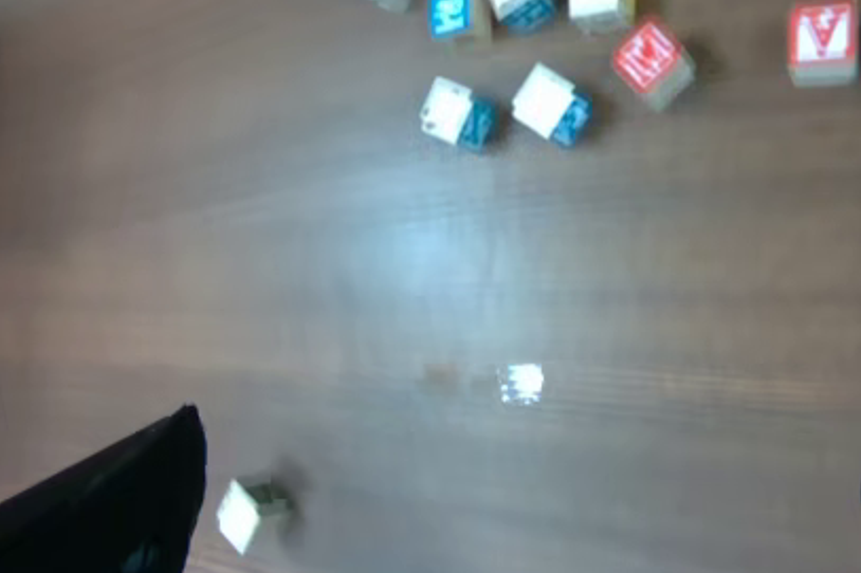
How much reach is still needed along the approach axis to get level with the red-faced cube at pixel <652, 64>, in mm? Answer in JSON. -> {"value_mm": 296}
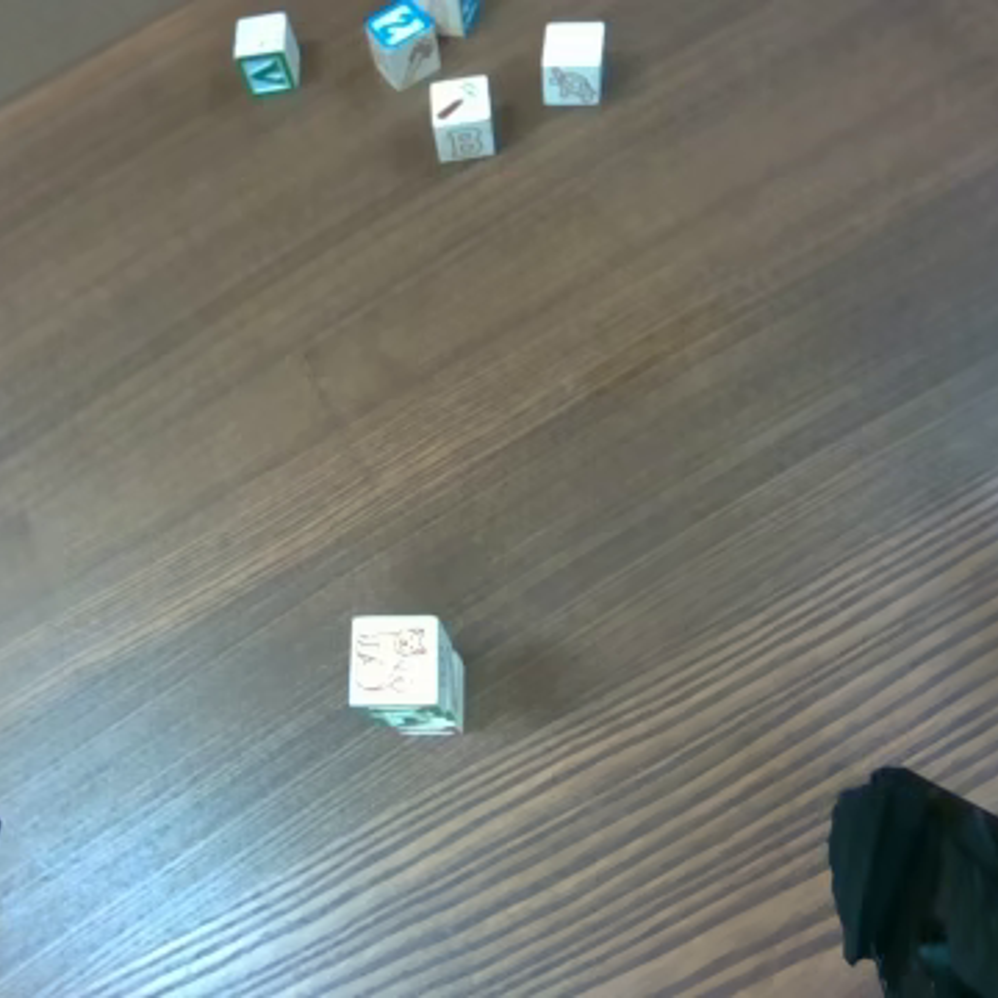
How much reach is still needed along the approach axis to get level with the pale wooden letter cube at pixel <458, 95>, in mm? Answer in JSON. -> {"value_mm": 441}
